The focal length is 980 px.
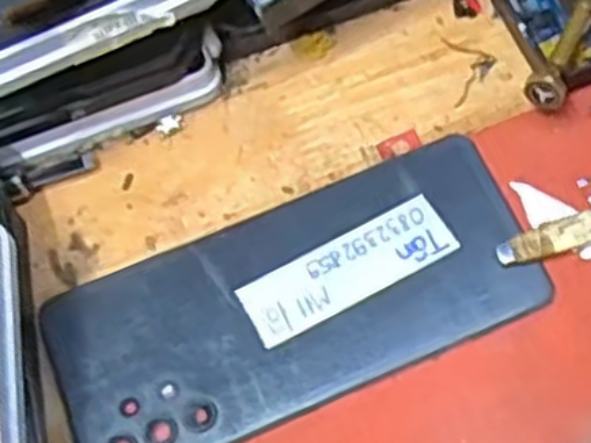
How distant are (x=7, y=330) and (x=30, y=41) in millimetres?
85

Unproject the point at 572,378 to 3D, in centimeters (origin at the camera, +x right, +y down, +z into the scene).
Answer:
(8.5, 4.8, 29.5)

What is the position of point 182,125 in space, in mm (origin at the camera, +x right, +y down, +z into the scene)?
(-40, -35, 361)

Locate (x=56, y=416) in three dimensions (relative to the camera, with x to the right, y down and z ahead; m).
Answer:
(-0.075, 0.061, 0.315)

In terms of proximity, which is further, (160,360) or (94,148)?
(94,148)

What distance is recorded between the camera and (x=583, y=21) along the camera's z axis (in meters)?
0.338

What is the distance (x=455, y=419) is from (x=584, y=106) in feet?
0.398

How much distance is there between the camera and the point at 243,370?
0.310 metres

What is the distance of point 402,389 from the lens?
303 millimetres

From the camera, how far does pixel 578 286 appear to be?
309 mm

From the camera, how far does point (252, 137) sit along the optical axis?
1.167 ft

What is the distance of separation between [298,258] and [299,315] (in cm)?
2.0

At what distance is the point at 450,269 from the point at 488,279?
0.042ft

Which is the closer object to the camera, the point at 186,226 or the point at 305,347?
the point at 305,347

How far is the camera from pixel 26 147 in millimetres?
352

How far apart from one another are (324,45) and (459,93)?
54mm

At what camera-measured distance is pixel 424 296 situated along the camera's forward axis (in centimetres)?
31.3

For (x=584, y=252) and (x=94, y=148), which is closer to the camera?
(x=584, y=252)

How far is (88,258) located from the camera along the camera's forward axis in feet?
1.123

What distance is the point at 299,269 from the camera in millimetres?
323
